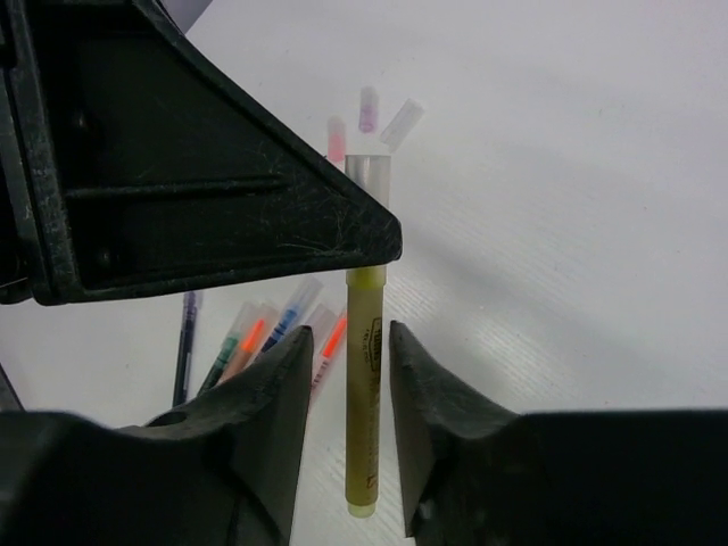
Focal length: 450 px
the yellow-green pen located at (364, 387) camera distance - 14 cm
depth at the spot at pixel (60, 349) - 43 cm
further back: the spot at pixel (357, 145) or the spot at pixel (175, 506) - the spot at pixel (357, 145)
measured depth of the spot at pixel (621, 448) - 3 cm
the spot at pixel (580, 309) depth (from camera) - 27 cm
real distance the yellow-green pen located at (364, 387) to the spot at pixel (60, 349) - 42 cm
